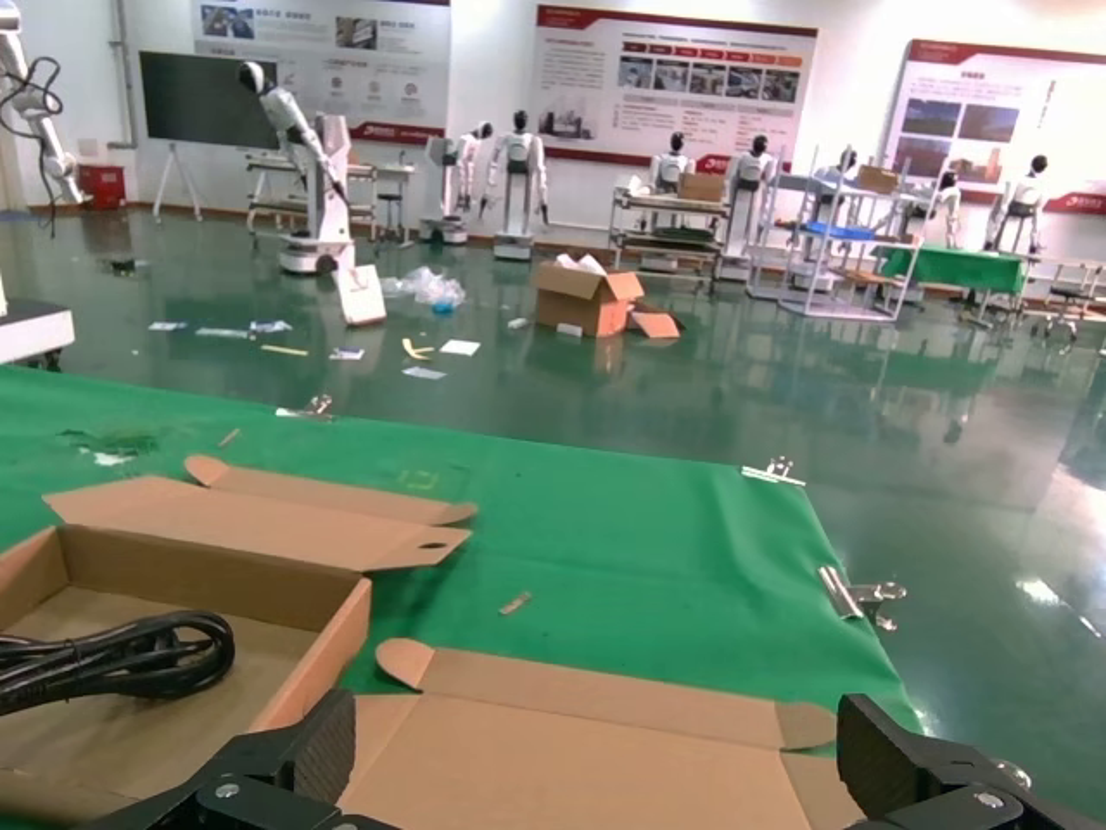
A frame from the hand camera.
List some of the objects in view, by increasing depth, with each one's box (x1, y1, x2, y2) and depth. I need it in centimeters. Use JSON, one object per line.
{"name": "open cardboard box", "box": [340, 640, 862, 830], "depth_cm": 40.7}
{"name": "black coiled cable", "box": [0, 612, 235, 716], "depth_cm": 42.0}
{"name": "open cardboard box", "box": [0, 458, 475, 823], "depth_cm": 48.4}
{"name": "white humanoid robot", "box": [0, 0, 85, 368], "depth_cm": 276.6}
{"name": "open cardboard box", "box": [534, 263, 645, 337], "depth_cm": 427.8}
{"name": "clear plastic bag", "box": [382, 266, 465, 308], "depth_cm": 511.9}
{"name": "white humanoid robot", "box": [238, 62, 385, 325], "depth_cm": 525.1}
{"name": "white humanoid robot", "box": [985, 156, 1049, 254], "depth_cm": 592.2}
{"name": "white wall poster", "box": [885, 40, 1106, 214], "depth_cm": 599.8}
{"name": "metal frame cart", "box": [778, 175, 937, 323], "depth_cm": 622.7}
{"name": "white humanoid robot", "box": [722, 135, 776, 275], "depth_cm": 640.4}
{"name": "white humanoid robot", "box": [487, 111, 548, 261], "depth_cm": 657.3}
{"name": "white wall poster", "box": [532, 5, 817, 171], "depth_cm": 659.4}
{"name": "metal frame cart", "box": [608, 187, 729, 290], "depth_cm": 662.0}
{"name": "white wall poster", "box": [194, 0, 451, 145], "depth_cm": 670.1}
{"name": "black display board", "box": [140, 52, 278, 149], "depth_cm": 675.7}
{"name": "white humanoid robot", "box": [420, 121, 494, 246], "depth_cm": 686.7}
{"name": "red box", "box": [78, 164, 126, 211], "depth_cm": 712.5}

